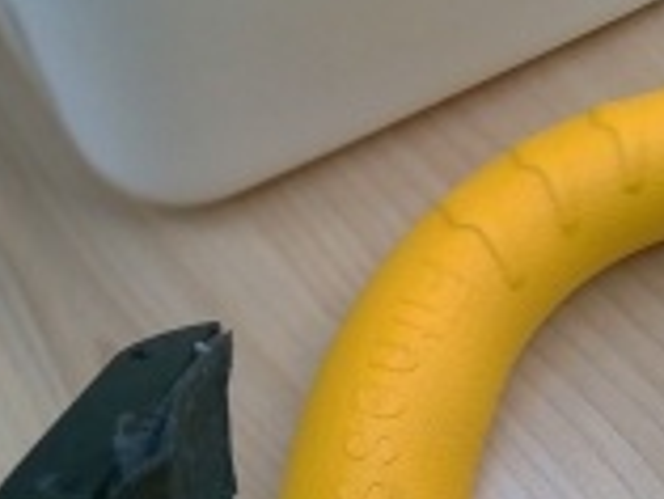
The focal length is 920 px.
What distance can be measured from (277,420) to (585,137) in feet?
0.355

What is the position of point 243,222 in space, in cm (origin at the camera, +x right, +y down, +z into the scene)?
(-2.5, -0.8, 28.0)

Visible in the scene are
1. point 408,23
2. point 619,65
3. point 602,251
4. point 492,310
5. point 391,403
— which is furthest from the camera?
point 619,65

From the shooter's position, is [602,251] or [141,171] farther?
[141,171]

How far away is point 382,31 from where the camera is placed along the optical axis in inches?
10.15

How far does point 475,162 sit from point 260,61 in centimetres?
7.9

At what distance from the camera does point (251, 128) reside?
260mm

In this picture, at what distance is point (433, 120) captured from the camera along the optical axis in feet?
0.982

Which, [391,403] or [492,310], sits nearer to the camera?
[391,403]

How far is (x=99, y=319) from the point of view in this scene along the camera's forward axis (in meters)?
0.264

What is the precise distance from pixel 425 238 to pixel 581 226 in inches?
1.60

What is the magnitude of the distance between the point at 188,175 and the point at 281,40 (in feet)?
0.158

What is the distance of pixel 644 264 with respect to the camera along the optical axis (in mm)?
257

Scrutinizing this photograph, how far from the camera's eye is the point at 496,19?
27.8 cm

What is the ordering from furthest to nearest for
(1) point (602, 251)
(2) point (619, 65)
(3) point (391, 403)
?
(2) point (619, 65) → (1) point (602, 251) → (3) point (391, 403)

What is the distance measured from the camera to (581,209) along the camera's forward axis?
227 mm

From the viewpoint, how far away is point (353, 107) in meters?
0.274

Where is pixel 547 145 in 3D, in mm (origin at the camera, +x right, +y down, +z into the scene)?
(56, -27, 237)

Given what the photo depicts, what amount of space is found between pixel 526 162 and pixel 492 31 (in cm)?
6.5

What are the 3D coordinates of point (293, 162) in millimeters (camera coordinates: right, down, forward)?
(-10, -25, 280)

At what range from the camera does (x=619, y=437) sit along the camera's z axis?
0.738 ft

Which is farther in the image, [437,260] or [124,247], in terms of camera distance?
[124,247]

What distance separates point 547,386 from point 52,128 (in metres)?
0.180
